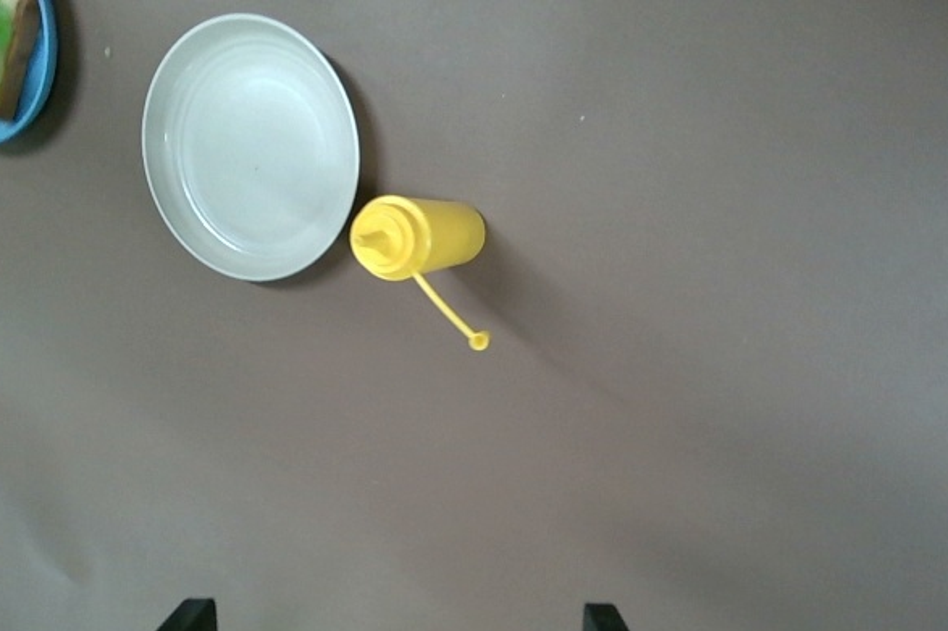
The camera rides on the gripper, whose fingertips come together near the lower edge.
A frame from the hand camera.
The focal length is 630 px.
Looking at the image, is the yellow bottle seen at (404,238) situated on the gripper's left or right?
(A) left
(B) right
A

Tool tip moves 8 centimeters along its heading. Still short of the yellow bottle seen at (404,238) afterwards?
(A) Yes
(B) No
A

